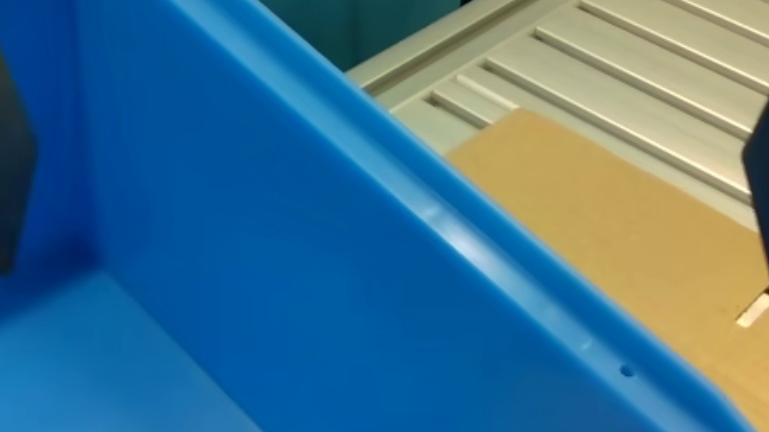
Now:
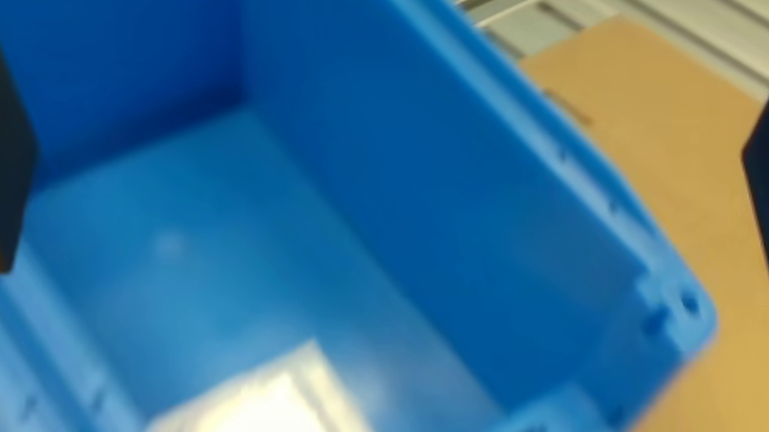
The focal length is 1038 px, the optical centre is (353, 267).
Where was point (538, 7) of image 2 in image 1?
[428, 102]
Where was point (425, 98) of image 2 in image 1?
[389, 283]
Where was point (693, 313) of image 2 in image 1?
out of view
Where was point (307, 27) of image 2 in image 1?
[189, 179]
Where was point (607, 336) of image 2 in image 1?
out of view
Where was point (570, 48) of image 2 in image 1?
[477, 151]
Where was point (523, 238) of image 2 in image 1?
out of view
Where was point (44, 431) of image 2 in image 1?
out of view
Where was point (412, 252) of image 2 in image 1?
out of view
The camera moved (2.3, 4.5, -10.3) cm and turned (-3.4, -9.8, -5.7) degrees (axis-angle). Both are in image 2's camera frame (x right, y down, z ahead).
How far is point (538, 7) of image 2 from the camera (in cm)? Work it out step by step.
Match in image 1: (428, 102)
Lens distortion: small
Without the rotation = (428, 102) rotated by (3.4, 9.8, 5.7) degrees = (632, 50)
Disparity in x = 632 - 538 = 94 px
Pixels from centre = 632 - 353 = 279 px
Depth = (focal length * move right - pixels from centre * move ahead) / disparity = (1038 * 2.3 - 279 * (-10.3)) / 94 = (2387.4 - (-2873.7)) / 94 = 5261.1 / 94 = 56.0 cm
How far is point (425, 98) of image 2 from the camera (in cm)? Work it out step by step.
Match in image 1: (389, 283)
Lens distortion: small
Without the rotation = (389, 283) rotated by (3.4, 9.8, 5.7) degrees = (571, 234)
Disparity in x = 571 - 425 = 146 px
Pixels from centre = 571 - 353 = 218 px
Depth = (focal length * move right - pixels from centre * move ahead) / disparity = (1038 * 2.3 - 218 * (-10.3)) / 146 = (2387.4 - (-2245.4)) / 146 = 4632.8 / 146 = 31.7 cm
